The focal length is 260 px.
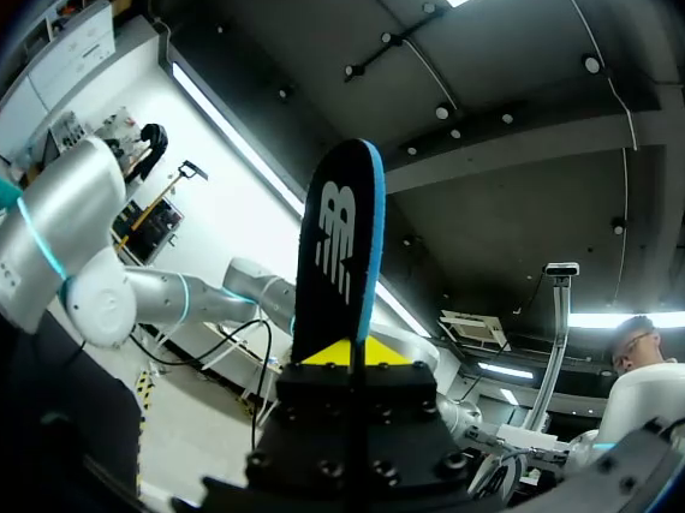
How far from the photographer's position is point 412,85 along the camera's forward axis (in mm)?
1840

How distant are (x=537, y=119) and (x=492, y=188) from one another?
1115mm

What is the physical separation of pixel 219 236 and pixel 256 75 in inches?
87.36

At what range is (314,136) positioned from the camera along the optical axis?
10.272 ft

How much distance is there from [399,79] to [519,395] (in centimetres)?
680.8

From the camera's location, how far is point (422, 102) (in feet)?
6.364

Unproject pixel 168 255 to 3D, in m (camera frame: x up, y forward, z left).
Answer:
(-0.003, 2.463, 2.039)

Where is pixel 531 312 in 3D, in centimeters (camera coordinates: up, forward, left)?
(-96.5, 323.7, -308.7)

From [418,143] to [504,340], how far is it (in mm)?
3248

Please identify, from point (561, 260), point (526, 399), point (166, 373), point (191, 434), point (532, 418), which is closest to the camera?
point (532, 418)

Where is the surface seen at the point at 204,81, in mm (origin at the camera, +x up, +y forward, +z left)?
(2235, 2327, 1825)

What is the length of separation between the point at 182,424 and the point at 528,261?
4.068 meters

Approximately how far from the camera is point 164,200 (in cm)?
223.8

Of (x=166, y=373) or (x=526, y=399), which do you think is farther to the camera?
(x=526, y=399)

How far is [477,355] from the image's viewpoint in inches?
173.88

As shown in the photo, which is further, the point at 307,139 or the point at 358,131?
the point at 307,139

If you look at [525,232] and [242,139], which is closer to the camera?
[525,232]

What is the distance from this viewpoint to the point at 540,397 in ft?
1.531

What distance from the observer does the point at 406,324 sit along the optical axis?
4.529 metres

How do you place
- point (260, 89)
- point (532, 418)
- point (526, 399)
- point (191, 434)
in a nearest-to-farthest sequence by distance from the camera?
point (532, 418)
point (191, 434)
point (260, 89)
point (526, 399)

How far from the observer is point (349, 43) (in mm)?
1771

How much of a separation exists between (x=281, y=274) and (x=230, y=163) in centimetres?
160.9

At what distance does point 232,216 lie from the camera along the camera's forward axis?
290.6 centimetres
